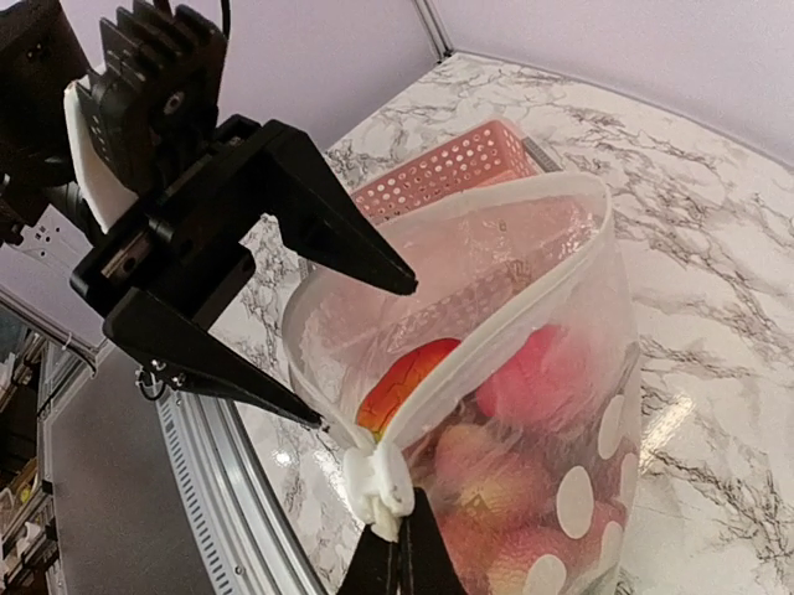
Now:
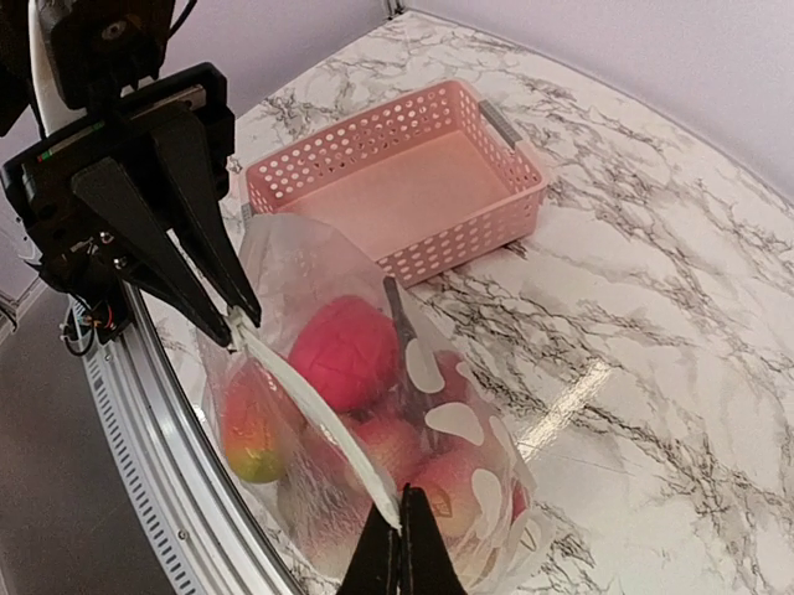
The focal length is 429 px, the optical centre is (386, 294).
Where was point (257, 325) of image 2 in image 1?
moved
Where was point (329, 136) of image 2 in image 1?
[380, 187]
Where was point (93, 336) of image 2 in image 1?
[165, 385]
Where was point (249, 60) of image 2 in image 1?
[306, 115]
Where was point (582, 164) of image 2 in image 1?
[634, 192]
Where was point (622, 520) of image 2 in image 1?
[676, 567]
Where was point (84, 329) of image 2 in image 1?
[158, 377]
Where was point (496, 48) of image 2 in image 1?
[543, 82]
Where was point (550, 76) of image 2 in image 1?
[597, 104]
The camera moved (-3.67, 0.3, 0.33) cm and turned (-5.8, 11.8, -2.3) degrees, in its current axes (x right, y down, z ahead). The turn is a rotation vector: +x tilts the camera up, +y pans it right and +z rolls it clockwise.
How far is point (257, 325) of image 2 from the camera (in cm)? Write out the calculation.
Match in image 1: it moved, so can't triangulate
Depth by eye ~ 14.8 cm
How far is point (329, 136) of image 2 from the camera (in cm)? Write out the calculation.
Match in image 1: (380, 187)
Lens distortion: too large to triangulate
Depth by eye ~ 48.9 cm
